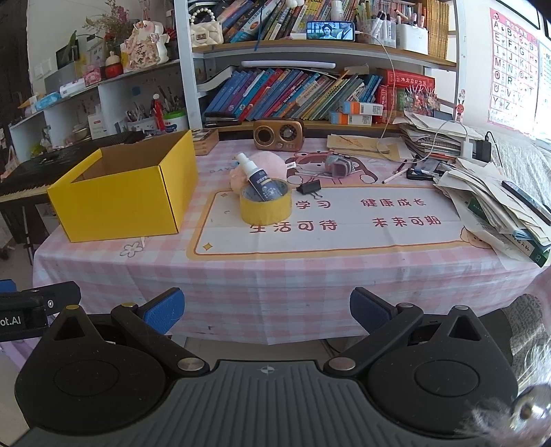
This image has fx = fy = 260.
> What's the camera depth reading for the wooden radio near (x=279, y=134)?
Estimated at 0.654m.
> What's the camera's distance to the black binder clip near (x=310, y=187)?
0.473m, roughly.
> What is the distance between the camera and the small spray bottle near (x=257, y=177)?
Maybe 0.406m.
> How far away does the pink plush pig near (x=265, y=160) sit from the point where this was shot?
Its depth is about 0.448m.
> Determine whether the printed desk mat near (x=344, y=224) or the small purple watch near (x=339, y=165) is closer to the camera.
The printed desk mat is closer to the camera.
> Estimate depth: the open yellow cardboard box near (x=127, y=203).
Depth: 0.353m.
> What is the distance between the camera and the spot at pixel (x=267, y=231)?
0.389m, roughly.
